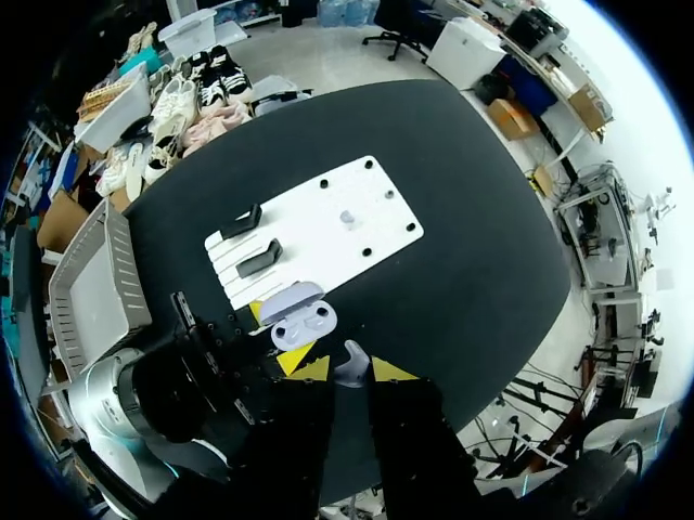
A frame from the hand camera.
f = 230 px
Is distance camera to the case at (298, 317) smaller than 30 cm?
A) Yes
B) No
A
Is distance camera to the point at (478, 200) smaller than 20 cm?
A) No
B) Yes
A
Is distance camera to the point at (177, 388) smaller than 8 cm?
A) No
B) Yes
A
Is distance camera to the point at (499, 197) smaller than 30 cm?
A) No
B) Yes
A
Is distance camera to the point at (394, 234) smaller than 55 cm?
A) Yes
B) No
A
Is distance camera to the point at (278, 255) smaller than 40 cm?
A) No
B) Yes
B
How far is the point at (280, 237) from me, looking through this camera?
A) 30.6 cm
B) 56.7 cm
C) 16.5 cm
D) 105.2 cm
A
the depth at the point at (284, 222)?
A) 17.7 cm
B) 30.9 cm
B
